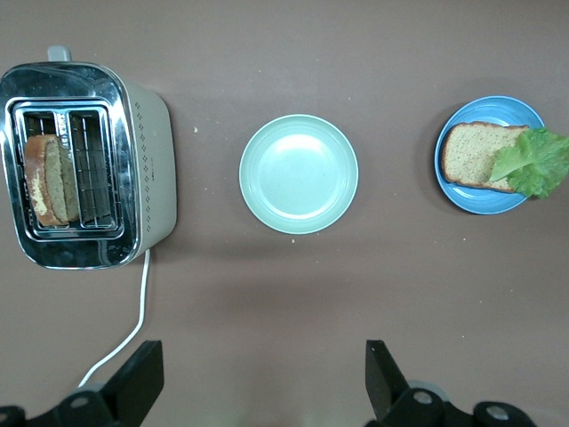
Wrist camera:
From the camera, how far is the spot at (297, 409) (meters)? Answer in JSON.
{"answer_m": 0.673}
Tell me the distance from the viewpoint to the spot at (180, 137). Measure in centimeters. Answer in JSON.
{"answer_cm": 58.0}
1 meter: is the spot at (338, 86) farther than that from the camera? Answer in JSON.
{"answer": false}
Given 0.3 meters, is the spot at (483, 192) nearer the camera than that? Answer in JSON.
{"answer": false}
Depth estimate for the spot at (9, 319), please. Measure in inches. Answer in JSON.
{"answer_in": 24.6}
